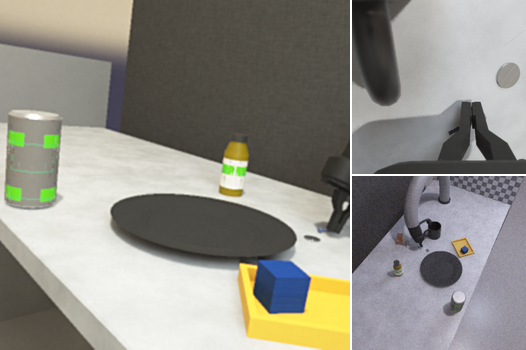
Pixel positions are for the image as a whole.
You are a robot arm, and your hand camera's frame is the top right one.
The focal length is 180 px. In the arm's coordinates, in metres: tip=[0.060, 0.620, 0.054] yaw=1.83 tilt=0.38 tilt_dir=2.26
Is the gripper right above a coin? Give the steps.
Coin: at (508, 75)
Going straight down, the gripper lands at: (466, 104)
Error right in the picture ≈ 0.035 m
Error up in the picture ≈ 0.022 m
Picture right, in the arm's axes = (cos(yaw), sin(yaw)) = (cos(1.83), sin(1.83)) = (-0.256, 0.967)
Picture up, in the arm's axes = (-sin(yaw), cos(yaw)) = (-0.967, -0.256)
Move = error right × picture right + error up × picture up = 0.035 × (-0.256, 0.967) + 0.022 × (-0.967, -0.256) = (-0.030, 0.028) m
Target = tip + move = (0.060, 0.620) + (-0.030, 0.028) = (0.030, 0.648) m
Length of the move = √((-0.030)² + 0.028²) = 0.041 m
Lined up (within 0.02 m)? 0.041 ≥ 0.02, so no
